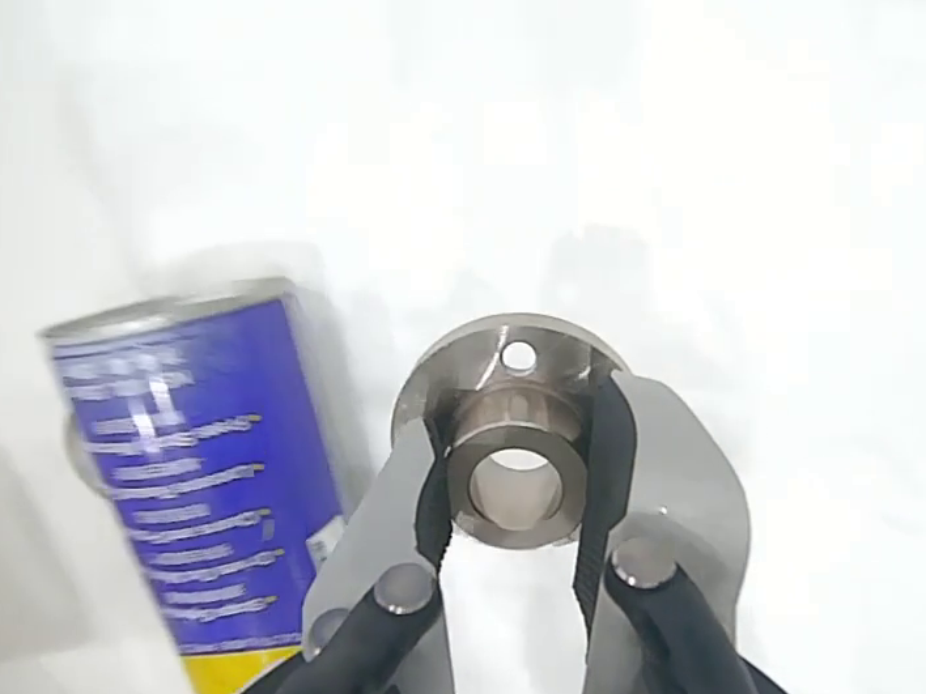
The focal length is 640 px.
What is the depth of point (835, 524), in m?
0.216
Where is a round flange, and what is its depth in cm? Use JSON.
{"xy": [508, 387], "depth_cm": 12.3}
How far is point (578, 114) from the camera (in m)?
0.180
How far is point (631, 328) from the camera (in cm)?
19.9
